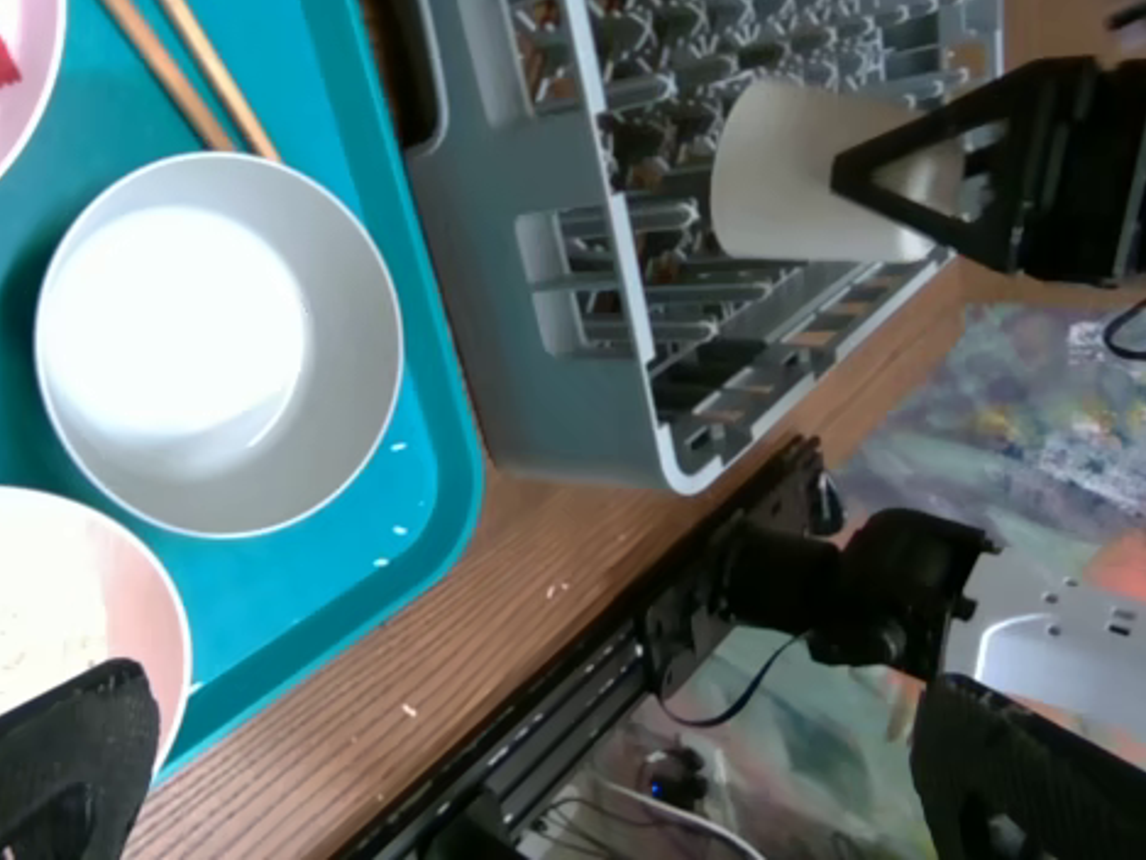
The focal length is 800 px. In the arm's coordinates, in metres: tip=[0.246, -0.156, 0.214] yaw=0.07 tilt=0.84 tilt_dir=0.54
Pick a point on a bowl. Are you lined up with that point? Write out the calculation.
Bowl: at (218, 348)
Where the gripper would land if lowered vertically: (40, 468)
Gap right in the image ≈ 0.057 m
Gap up in the image ≈ 0.038 m
Image right, in the arm's axes = (cos(yaw), sin(yaw)) = (cos(0.07), sin(0.07)) = (0.998, 0.070)
Image up, in the arm's axes = (-sin(yaw), cos(yaw)) = (-0.070, 0.998)
Move = gap right × image right + gap up × image up = 0.057 × (0.998, 0.070) + 0.038 × (-0.070, 0.998) = (0.054, 0.042) m
Goal = tip + move = (0.246, -0.156) + (0.054, 0.042) = (0.300, -0.114) m
Length of the move = √(0.054² + 0.042²) = 0.068 m
Lined up (within 0.02 m)? 0.068 ≥ 0.02, so no
